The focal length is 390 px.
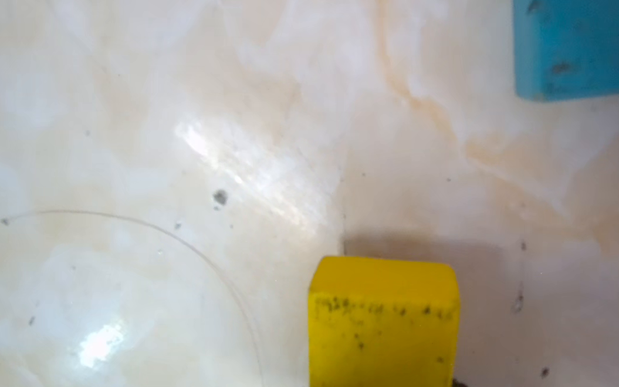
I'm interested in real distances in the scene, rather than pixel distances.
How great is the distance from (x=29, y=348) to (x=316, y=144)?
10.3 centimetres

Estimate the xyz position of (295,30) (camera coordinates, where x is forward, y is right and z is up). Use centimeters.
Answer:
(8.7, -0.2, 3.3)

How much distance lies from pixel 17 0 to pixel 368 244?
0.095m

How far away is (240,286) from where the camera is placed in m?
0.106

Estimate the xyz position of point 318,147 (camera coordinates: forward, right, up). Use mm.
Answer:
(92, 3, 10)

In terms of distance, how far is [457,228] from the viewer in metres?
0.088

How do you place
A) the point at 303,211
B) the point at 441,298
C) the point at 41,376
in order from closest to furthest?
the point at 441,298, the point at 303,211, the point at 41,376

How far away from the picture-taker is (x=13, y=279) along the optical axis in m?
0.124

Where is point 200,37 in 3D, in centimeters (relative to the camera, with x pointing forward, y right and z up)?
(9.3, -2.3, 3.2)

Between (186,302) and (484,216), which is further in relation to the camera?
(186,302)

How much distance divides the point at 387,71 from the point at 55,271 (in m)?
0.101

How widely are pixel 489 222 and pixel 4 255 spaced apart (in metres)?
0.127

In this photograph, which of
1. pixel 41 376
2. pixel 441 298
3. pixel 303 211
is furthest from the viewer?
pixel 41 376

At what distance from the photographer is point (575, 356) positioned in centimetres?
8.7

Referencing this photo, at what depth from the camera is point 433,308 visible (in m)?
0.073

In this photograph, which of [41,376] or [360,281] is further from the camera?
[41,376]

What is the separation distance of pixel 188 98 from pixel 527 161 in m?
0.078

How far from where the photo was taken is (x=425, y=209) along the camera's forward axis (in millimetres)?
89

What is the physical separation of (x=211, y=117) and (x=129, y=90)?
0.020 meters

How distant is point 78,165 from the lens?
0.109 metres

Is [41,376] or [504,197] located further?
[41,376]

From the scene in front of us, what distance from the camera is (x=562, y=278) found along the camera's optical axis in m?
0.084

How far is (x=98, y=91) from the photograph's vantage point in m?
0.102
